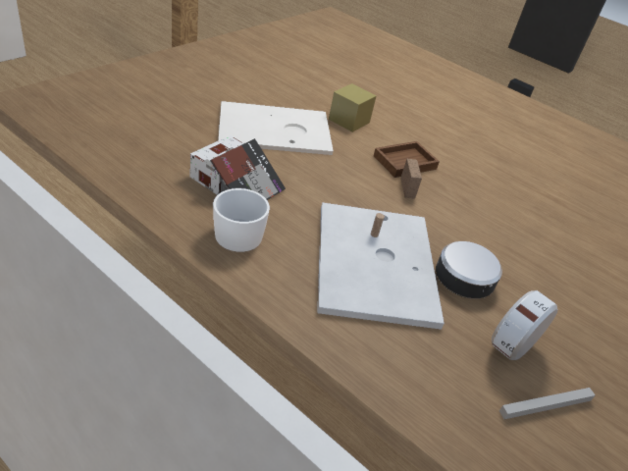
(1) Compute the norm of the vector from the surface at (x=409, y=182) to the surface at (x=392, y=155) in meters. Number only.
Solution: 0.119
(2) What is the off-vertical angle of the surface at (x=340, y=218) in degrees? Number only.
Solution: 90
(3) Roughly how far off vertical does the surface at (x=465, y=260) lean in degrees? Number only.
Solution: 90
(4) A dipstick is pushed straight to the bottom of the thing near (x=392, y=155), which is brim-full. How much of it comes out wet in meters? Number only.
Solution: 0.012
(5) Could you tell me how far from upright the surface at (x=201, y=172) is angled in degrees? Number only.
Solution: 0
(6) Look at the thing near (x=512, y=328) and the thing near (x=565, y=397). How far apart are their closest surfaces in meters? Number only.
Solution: 0.050
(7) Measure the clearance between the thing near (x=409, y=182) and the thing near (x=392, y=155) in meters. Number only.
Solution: 0.006
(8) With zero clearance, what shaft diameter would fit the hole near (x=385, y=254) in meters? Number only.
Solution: 0.028
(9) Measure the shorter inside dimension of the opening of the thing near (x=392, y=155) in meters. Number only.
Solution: 0.058
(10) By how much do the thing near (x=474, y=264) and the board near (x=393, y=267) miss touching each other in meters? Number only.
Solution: 0.005
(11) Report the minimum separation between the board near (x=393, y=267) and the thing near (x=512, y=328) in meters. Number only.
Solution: 0.059
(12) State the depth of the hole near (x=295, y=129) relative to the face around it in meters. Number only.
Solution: 0.006
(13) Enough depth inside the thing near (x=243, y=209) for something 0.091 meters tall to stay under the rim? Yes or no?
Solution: No.
